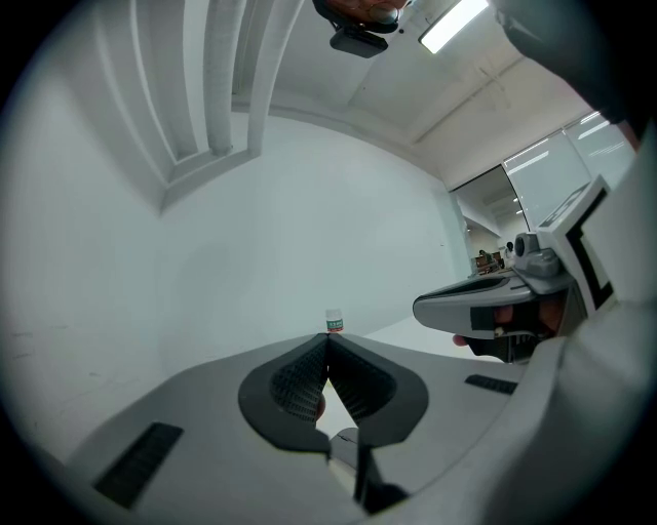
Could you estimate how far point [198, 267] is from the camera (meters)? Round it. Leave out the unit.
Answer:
0.6
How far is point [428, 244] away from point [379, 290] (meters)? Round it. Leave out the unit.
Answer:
0.8
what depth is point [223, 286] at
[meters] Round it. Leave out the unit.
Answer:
0.6
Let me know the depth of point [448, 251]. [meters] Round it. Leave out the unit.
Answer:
1.5
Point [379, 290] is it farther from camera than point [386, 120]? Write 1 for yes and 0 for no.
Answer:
0
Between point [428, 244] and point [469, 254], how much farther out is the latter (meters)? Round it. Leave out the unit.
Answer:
0.4
